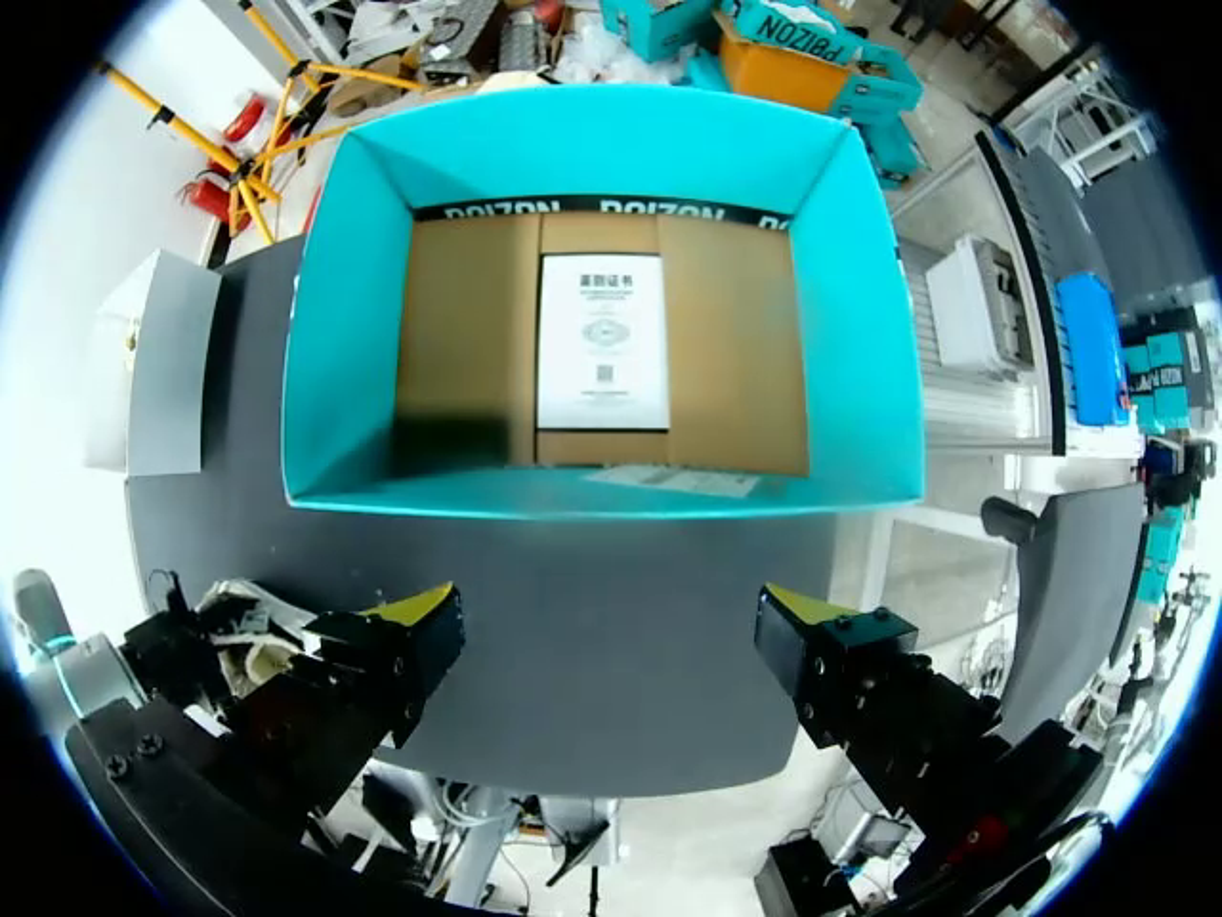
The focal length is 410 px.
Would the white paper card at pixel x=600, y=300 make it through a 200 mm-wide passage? Yes.
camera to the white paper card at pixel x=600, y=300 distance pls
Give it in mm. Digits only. 344
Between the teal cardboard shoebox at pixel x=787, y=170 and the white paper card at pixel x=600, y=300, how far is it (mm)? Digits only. 209
